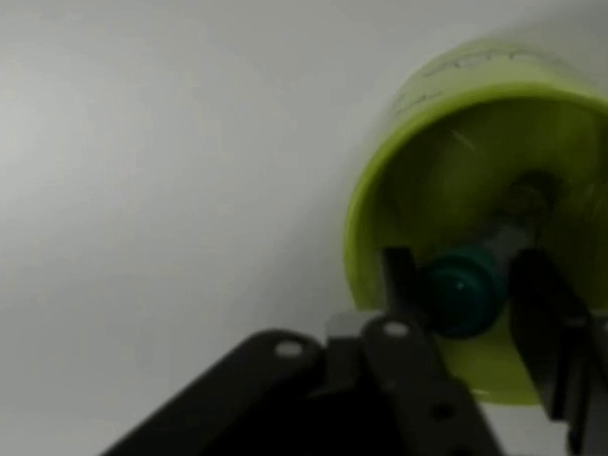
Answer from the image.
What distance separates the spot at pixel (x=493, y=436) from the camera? 93 millimetres
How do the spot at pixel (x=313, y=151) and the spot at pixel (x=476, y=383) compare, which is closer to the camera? The spot at pixel (x=476, y=383)
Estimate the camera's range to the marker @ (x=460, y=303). 166 millimetres
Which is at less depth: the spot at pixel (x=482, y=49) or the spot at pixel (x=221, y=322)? The spot at pixel (x=482, y=49)
